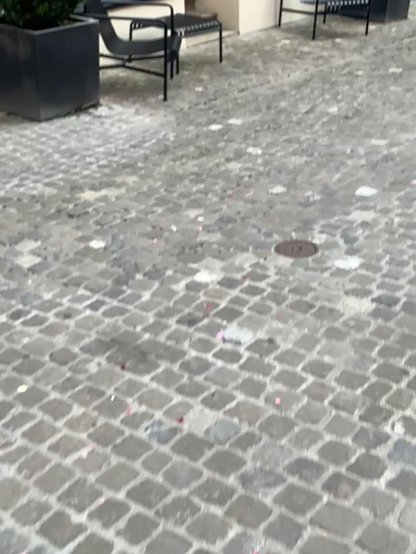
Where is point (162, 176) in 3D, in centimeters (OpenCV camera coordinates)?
(-24, -54, 432)

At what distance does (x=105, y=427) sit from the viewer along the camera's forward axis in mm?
2339

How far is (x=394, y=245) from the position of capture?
3338 millimetres

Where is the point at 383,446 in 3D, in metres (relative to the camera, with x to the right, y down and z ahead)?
(0.46, 0.45, 2.20)

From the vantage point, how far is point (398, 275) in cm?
309

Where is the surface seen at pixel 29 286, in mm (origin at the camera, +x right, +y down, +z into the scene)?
(-691, 37, 3164)

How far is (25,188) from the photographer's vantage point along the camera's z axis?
13.9 ft

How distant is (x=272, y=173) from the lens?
4.26m

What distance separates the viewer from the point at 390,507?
1994mm

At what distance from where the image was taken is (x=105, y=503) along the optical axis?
206cm

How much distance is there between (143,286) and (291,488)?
1.24 m

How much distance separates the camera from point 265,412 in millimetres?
2370

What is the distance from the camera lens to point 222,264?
10.7ft
